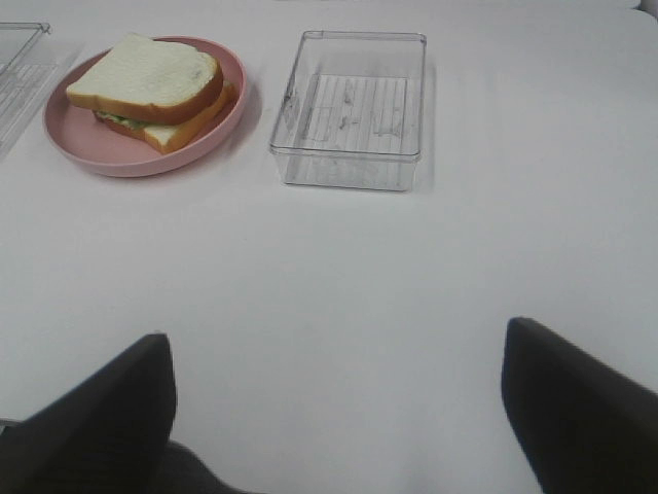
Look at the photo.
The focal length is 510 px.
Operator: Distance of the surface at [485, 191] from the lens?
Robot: 46.5 cm
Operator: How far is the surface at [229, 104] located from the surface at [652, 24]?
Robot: 50.4 cm
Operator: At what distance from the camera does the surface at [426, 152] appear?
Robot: 50.1 cm
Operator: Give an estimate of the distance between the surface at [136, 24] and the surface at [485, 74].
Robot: 44.2 cm
